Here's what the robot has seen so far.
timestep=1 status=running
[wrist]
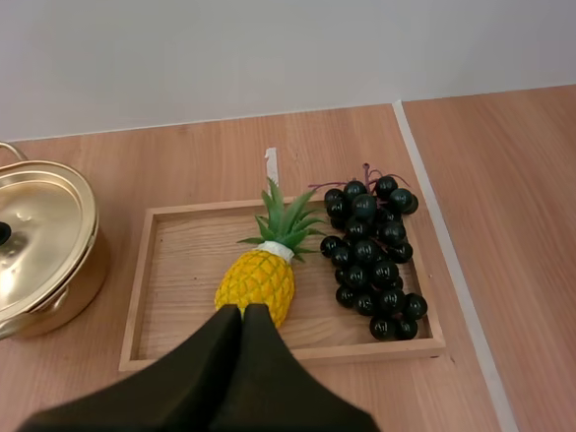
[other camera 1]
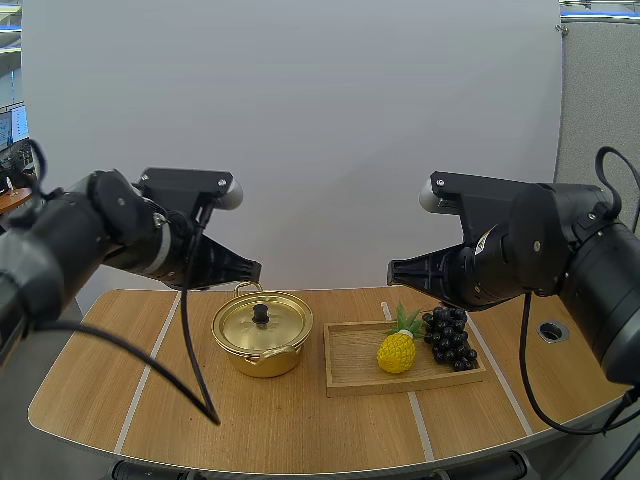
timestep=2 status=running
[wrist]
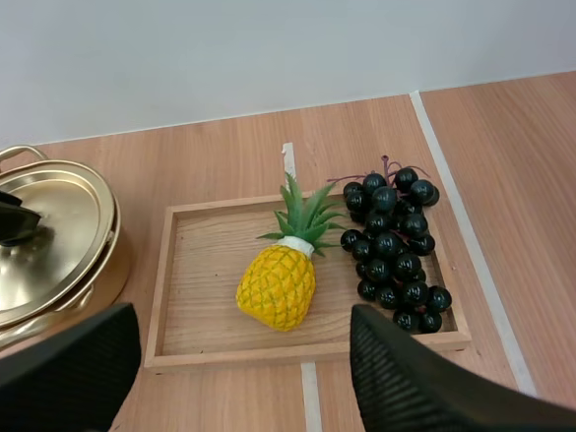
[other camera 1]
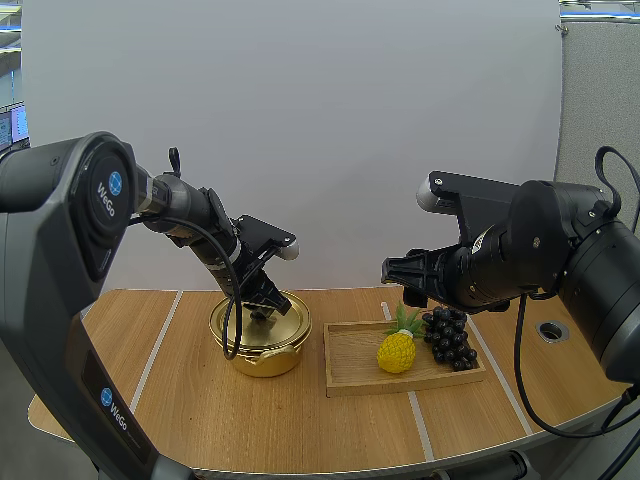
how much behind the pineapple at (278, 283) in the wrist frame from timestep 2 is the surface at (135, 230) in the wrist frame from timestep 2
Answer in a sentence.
The surface at (135, 230) in the wrist frame from timestep 2 is more remote from the camera than the pineapple at (278, 283) in the wrist frame from timestep 2 by 12 cm.
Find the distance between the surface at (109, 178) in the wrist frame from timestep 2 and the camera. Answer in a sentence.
Relative to the camera, the surface at (109, 178) in the wrist frame from timestep 2 sits at a depth of 46 cm.
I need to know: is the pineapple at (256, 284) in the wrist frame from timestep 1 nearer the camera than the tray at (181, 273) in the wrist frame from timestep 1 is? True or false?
true
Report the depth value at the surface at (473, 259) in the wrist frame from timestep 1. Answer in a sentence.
The scene depth at the surface at (473, 259) in the wrist frame from timestep 1 is 36 cm.
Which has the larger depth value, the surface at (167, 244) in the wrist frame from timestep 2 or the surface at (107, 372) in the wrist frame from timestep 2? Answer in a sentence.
Of the pair the surface at (167, 244) in the wrist frame from timestep 2 and the surface at (107, 372) in the wrist frame from timestep 2, the one farther out is the surface at (167, 244) in the wrist frame from timestep 2.
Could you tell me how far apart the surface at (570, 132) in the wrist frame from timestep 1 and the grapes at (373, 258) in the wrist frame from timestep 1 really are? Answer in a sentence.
From the surface at (570, 132) in the wrist frame from timestep 1 to the grapes at (373, 258) in the wrist frame from timestep 1 it is 32 cm.
